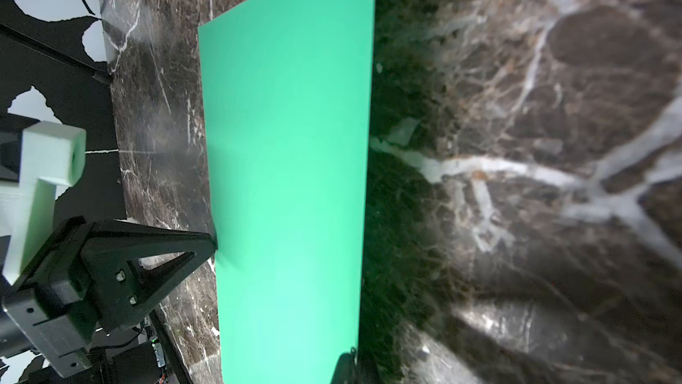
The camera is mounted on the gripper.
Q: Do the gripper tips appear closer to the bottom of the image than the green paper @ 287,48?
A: yes
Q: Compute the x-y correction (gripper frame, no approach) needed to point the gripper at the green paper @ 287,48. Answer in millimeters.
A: 31 to the left / 90 up
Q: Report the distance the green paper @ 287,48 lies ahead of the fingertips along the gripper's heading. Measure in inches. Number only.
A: 3
